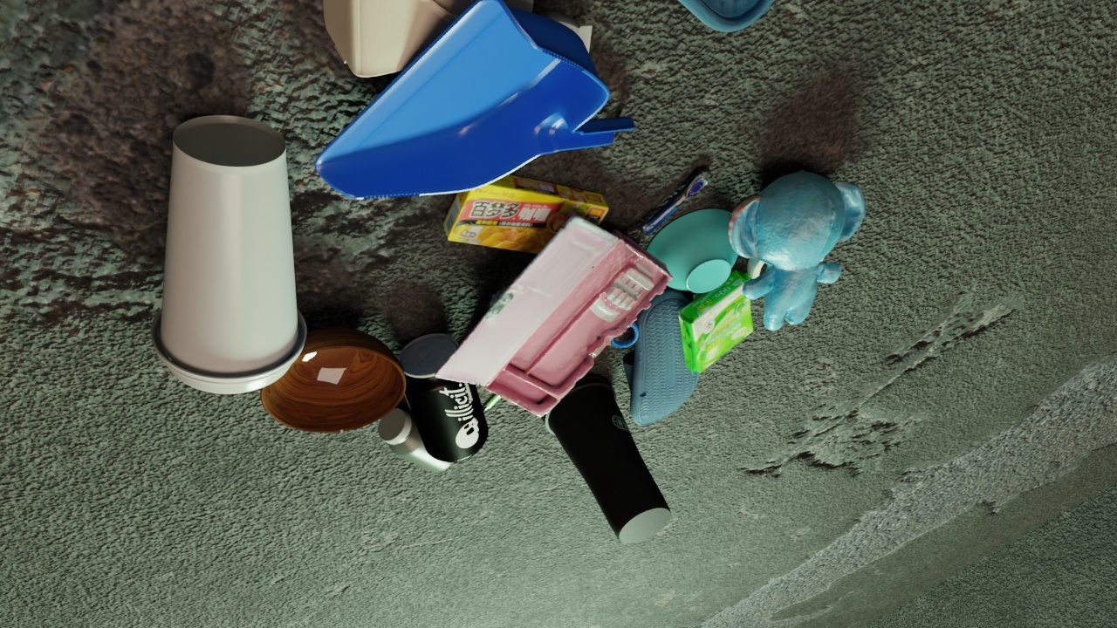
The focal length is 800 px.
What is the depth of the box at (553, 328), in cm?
86.4
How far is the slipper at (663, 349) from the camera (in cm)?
103.0
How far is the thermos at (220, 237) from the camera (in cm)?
68.3
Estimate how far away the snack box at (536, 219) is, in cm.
80.0
